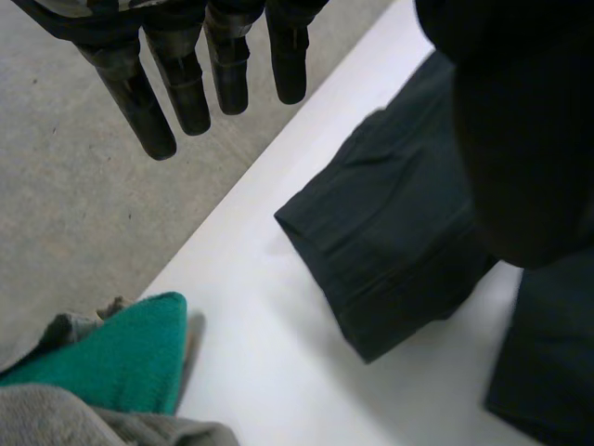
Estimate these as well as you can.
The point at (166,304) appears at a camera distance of 35.5 centimeters.
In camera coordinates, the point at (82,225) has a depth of 57.2 centimeters.
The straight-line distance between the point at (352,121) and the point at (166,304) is 32.1 centimeters.
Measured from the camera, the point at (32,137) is 52.1 centimeters away.
